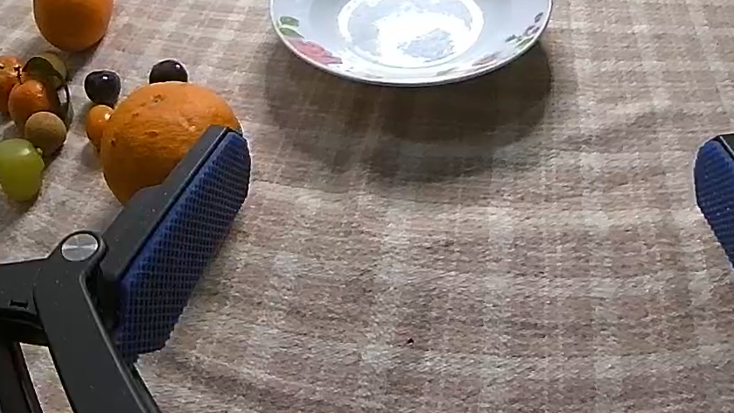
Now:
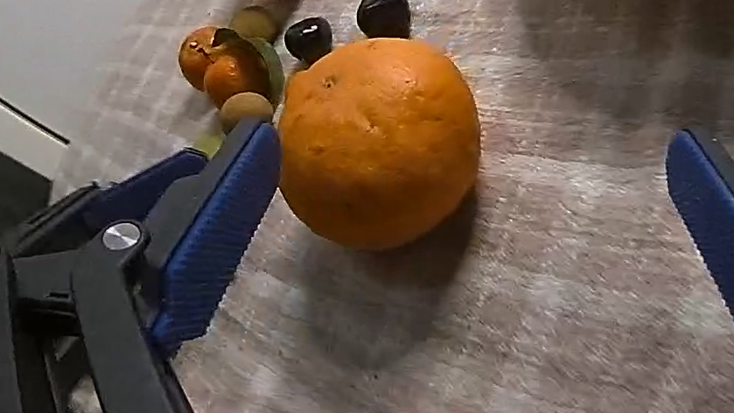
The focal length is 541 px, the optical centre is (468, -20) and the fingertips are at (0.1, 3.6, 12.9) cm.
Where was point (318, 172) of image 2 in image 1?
[150, 149]
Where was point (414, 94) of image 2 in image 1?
[216, 115]
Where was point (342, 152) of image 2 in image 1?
[170, 138]
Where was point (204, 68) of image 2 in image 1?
[9, 87]
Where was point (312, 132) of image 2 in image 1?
[148, 124]
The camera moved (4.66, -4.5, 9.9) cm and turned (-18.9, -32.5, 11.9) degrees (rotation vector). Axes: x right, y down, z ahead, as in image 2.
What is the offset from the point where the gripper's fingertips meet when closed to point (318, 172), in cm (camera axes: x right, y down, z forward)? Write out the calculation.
Same point in image 1: (150, 149)
Lens distortion: too large to triangulate
Depth by eye ≈ 14.6 cm
Right of the camera ≈ -4.4 cm
Down from the camera ≈ 5.6 cm
Offset = (right, down, depth) - fingertips = (-4.4, 5.6, 14.6) - (0.1, 3.6, 12.9) = (-4.5, 2.0, 1.7) cm
Between the fingers? no
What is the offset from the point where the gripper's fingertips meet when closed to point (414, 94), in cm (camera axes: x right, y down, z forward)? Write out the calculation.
Same point in image 1: (216, 115)
Lens distortion: too large to triangulate
Depth by eye ≈ 15.6 cm
Right of the camera = (x - centre x) * depth / focal length = (414 - 468) * 15.6 / 541 = -1.6 cm
Down from the camera = (y - centre y) * depth / focal length = (94 - (-20)) * 15.6 / 541 = 3.3 cm
Offset = (right, down, depth) - fingertips = (-1.6, 3.3, 15.6) - (0.1, 3.6, 12.9) = (-1.7, -0.3, 2.7) cm
Between the fingers? no
